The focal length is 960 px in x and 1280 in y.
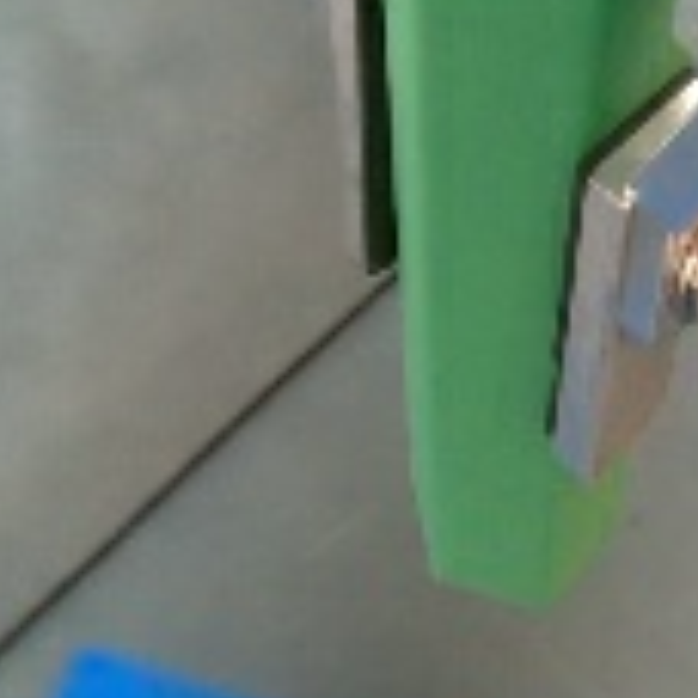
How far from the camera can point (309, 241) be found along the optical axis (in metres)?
0.478

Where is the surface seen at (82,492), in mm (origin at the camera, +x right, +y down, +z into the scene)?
(-113, 47, 418)

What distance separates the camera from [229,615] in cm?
40.4

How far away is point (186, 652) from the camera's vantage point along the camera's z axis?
395 mm

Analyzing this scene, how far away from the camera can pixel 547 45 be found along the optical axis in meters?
0.112

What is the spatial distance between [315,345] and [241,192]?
6.6cm

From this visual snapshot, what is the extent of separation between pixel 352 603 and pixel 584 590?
0.099 metres

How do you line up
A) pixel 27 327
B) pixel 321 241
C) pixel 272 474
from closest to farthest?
pixel 27 327 < pixel 272 474 < pixel 321 241

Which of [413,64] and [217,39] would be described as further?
[217,39]

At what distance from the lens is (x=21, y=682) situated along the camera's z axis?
0.394 meters

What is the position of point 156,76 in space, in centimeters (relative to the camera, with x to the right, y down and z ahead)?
(-8.4, -8.8, 44.5)

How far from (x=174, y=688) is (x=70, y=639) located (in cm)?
9.0

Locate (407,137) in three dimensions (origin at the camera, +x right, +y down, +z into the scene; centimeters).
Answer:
(0.8, -2.1, 13.1)

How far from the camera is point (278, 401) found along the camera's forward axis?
18.36 inches

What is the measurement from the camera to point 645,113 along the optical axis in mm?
121

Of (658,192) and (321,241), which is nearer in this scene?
(658,192)

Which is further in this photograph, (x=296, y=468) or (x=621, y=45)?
(x=296, y=468)

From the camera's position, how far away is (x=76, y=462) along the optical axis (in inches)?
16.44

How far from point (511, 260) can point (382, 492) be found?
0.307 metres

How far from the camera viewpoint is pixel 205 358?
0.448m

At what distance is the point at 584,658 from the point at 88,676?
19.3 cm

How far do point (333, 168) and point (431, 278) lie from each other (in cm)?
35.2

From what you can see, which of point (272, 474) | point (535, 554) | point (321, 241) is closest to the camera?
point (535, 554)
